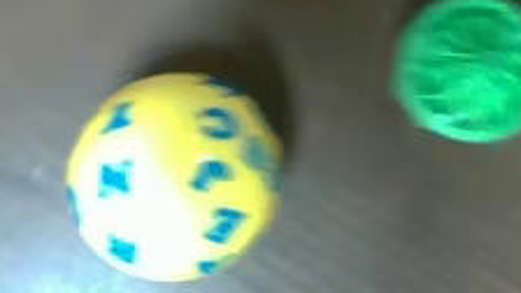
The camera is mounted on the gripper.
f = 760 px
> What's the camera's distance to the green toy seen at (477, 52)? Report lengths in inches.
10
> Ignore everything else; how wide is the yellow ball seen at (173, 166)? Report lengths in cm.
6
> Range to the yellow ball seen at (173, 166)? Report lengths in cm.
22
